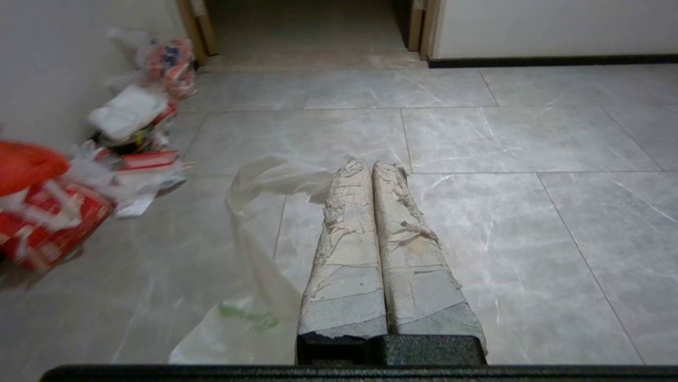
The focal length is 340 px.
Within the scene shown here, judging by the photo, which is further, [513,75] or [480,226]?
[513,75]

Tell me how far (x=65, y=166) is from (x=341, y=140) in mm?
842

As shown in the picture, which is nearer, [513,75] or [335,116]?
[335,116]

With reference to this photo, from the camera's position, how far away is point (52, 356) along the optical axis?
76.0 cm

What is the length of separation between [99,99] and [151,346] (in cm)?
105.0

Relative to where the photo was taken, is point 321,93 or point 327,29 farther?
point 327,29

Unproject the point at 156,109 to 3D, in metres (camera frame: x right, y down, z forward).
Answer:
(-0.672, -0.312, 1.250)

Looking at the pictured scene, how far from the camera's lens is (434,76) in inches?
63.44

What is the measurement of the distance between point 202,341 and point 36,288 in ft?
1.638

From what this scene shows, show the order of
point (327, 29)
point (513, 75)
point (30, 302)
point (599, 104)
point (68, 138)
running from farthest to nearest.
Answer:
point (327, 29) > point (513, 75) > point (599, 104) > point (68, 138) > point (30, 302)

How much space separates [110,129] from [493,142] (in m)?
1.366

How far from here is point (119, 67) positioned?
1445 millimetres

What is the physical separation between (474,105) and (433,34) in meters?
0.438

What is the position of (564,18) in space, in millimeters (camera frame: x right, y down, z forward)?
(1003, -782, 1508)

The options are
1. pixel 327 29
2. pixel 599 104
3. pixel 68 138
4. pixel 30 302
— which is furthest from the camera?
pixel 327 29

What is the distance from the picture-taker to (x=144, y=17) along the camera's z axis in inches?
60.89

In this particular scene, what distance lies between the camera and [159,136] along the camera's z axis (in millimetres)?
1249

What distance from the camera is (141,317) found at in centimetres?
81.7

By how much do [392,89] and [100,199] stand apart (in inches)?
46.70

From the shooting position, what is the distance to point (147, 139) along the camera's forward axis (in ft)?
3.945

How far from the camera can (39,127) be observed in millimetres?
1079

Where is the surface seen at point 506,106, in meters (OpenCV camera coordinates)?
(0.688, -0.363, 1.407)

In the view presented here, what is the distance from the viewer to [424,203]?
1039 mm
